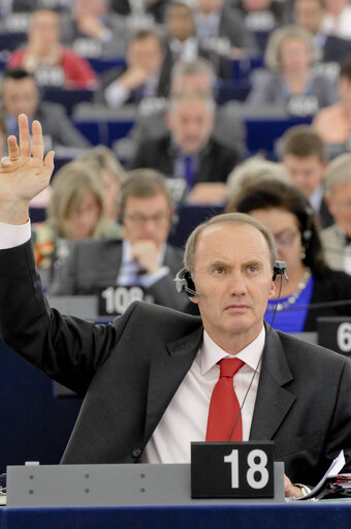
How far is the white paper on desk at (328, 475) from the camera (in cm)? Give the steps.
Endpoints: (344, 452), (301, 500)
Actual size ≈ 12.5 cm
Size in pixels = √((344 − 301)² + (500 − 452)²) = 64 px
Focal length ≈ 2410 px
Depth = focal length × actual size ÷ size in pixels = 2410 × 12.5 ÷ 64 = 470.7 cm
